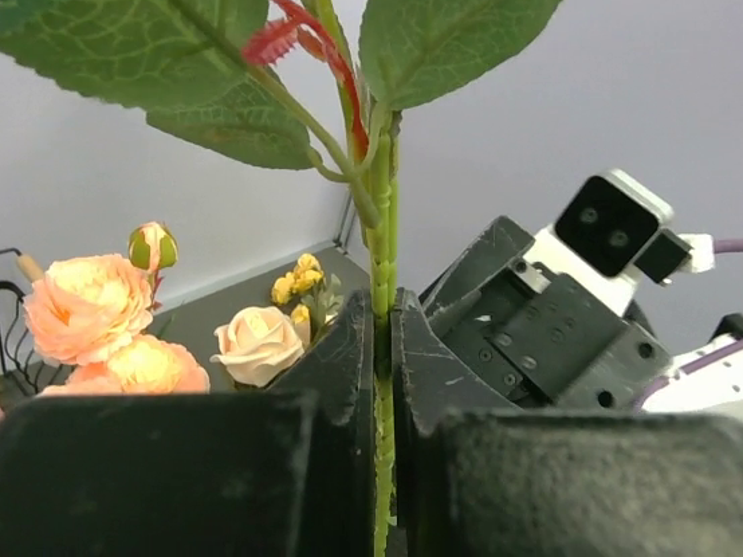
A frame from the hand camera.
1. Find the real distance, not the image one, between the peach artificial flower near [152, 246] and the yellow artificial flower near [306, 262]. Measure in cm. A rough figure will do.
My estimate is 72 centimeters.
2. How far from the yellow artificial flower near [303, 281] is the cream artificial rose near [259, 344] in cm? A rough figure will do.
Straight line: 71 centimeters.
